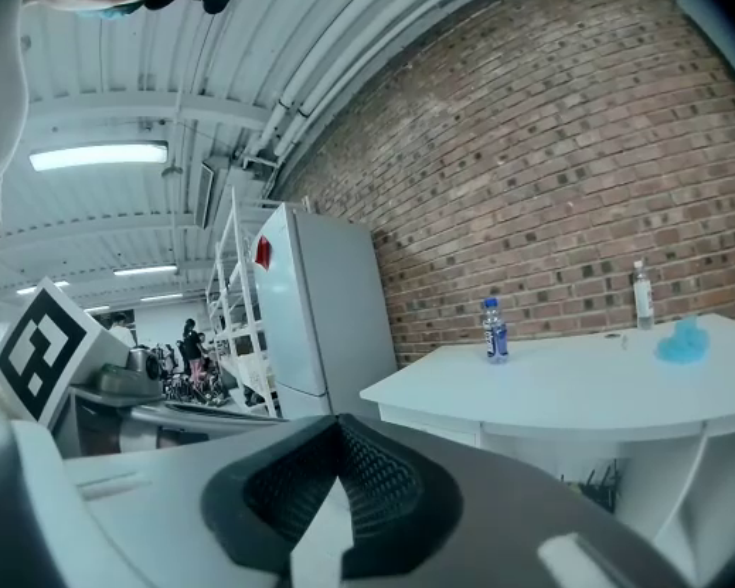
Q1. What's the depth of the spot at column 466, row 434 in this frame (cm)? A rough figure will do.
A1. About 44 cm from the camera.

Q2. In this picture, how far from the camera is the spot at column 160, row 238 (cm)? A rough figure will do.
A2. 256 cm from the camera.

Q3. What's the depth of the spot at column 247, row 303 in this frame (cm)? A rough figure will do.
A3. Maybe 116 cm.

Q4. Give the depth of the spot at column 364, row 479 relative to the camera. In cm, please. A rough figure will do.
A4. Close to 7 cm.

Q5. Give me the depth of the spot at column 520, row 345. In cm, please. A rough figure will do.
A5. I'd say 75 cm.

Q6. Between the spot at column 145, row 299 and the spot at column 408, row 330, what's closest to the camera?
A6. Closer: the spot at column 408, row 330

